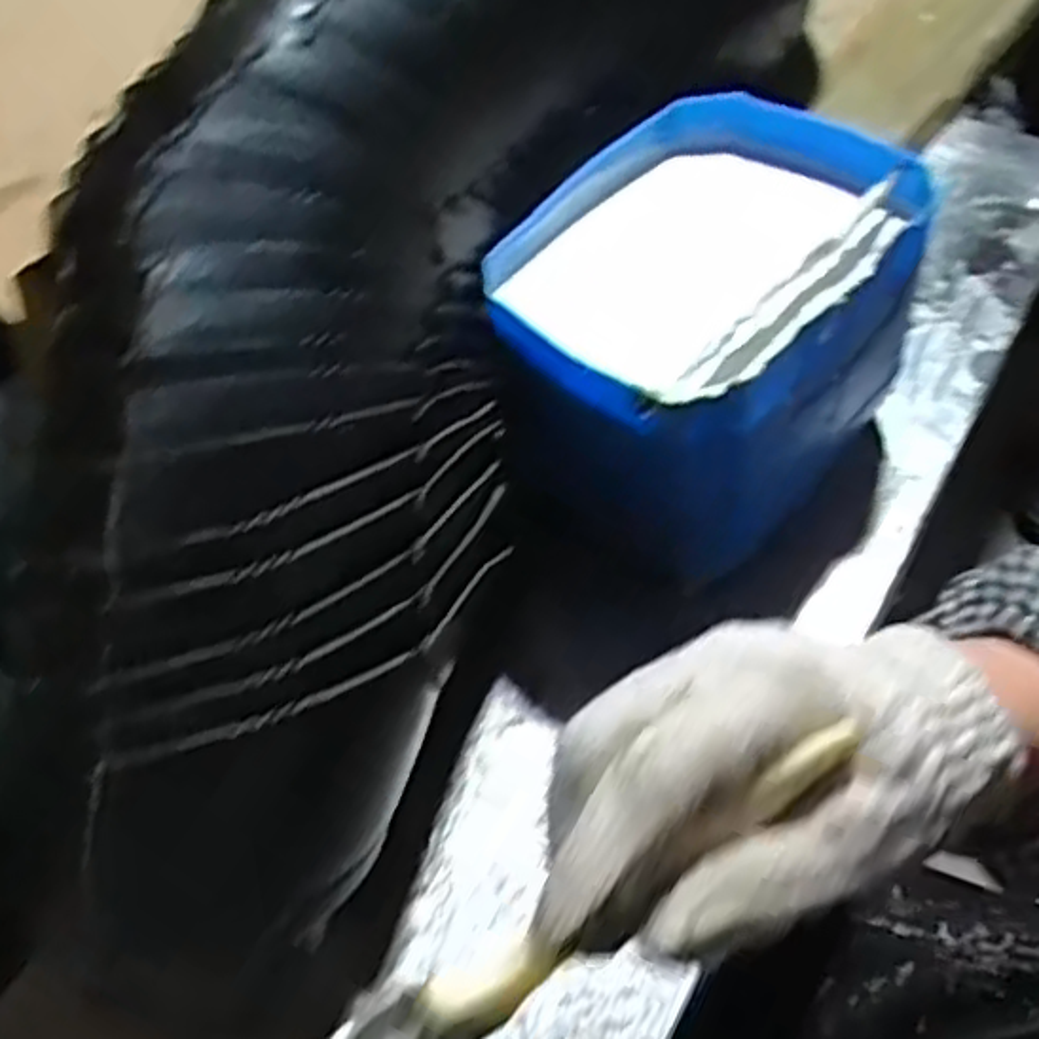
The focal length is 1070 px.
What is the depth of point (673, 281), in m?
0.435
